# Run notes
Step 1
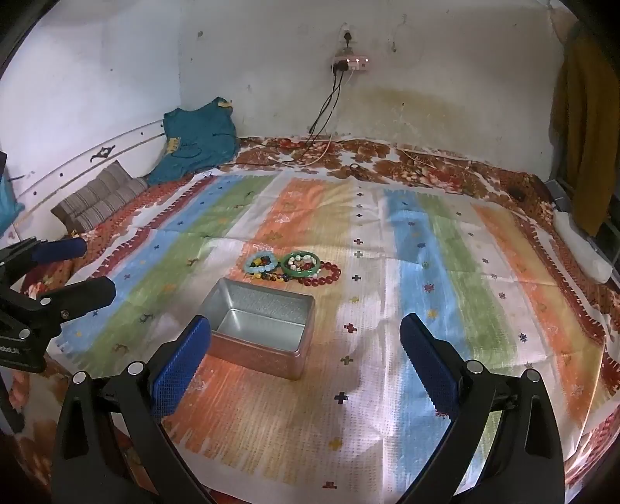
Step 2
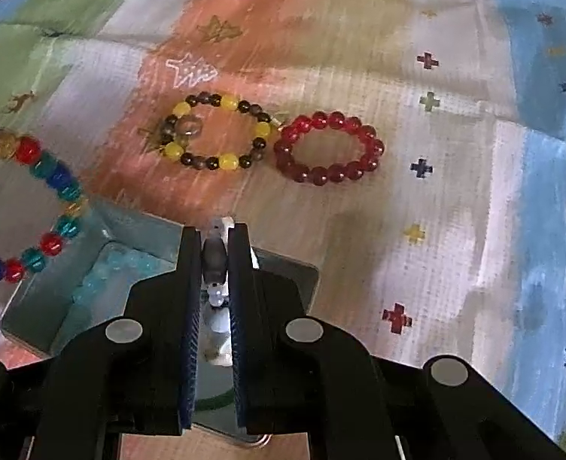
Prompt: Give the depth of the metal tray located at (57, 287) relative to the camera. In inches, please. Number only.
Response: 9.5

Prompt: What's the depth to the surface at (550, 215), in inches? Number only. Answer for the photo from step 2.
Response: 12.0

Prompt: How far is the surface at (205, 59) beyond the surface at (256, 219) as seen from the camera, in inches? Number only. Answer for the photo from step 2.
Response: 1.9

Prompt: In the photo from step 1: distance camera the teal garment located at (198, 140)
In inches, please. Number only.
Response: 36.9

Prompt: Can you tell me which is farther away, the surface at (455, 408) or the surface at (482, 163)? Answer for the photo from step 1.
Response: surface at (482, 163)

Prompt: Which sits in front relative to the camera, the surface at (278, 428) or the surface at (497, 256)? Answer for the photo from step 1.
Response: surface at (278, 428)

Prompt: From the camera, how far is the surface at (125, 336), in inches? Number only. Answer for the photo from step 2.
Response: 3.1

